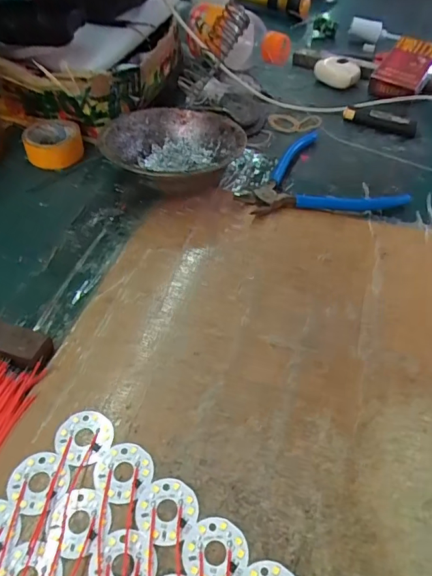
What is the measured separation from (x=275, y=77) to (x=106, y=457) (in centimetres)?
48.7

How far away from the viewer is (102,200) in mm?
401

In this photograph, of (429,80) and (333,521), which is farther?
(429,80)

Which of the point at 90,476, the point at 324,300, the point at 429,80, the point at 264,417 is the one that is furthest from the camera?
the point at 429,80

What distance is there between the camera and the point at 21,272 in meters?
0.342

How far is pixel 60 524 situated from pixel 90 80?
365 mm

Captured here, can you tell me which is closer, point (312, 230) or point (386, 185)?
point (312, 230)

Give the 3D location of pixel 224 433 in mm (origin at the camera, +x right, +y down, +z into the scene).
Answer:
(5, 83, 256)

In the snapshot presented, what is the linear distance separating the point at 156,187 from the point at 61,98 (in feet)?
0.483

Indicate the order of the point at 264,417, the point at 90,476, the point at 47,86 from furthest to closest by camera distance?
the point at 47,86
the point at 264,417
the point at 90,476

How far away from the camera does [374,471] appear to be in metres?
0.245

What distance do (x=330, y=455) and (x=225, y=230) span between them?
0.195 metres

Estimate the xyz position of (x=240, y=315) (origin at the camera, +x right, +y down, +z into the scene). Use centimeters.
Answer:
(1.7, 1.9, 31.3)

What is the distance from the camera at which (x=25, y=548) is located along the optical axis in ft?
0.703

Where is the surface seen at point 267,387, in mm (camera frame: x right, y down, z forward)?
(32, 61, 277)

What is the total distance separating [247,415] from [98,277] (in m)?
0.153

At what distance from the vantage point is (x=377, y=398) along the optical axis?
275 millimetres

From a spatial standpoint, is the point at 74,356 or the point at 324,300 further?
the point at 324,300

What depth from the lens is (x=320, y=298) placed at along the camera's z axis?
33.0 cm

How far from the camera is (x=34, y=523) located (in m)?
0.221

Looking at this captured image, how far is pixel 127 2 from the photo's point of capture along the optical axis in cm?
45.9

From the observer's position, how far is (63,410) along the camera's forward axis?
262mm

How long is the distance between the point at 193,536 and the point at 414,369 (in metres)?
0.169
